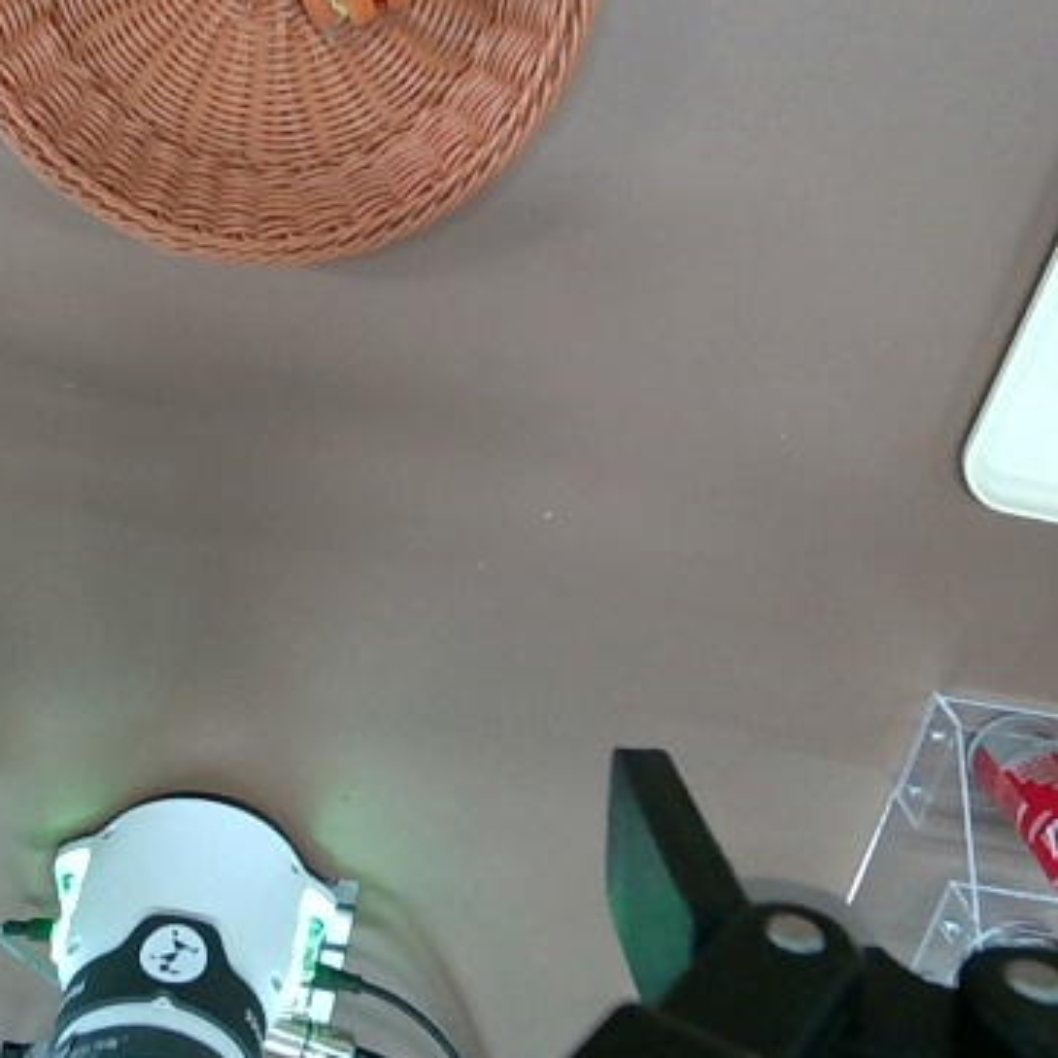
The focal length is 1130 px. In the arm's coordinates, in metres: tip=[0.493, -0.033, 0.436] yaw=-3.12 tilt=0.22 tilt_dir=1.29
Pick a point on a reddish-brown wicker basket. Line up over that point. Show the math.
Reddish-brown wicker basket: at (118, 16)
Spot straight below the gripper: (393, 207)
Gap right in the picture ≈ -0.130 m
Gap up in the picture ≈ 0.083 m
Picture right, in the arm's axes = (cos(yaw), sin(yaw)) = (cos(-3.12), sin(-3.12)) = (-1.000, -0.022)
Picture up, in the arm's axes = (-sin(yaw), cos(yaw)) = (0.022, -1.000)
Move = gap right * picture right + gap up * picture up = -0.130 * (-1.000, -0.022) + 0.083 * (0.022, -1.000) = (0.132, -0.080) m
New position = tip + move = (0.493, -0.033) + (0.132, -0.080) = (0.625, -0.113) m
Distance to move = sqrt(0.132^2 + (-0.080)^2) = 0.154 m
Lined up before the move (within 0.02 m)? 0.154 >= 0.02, so no
